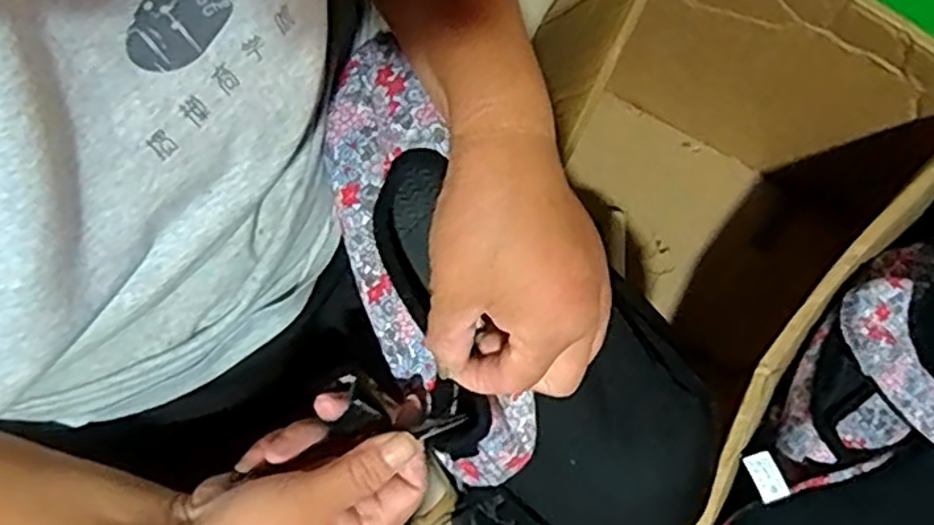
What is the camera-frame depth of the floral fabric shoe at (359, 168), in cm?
40.4
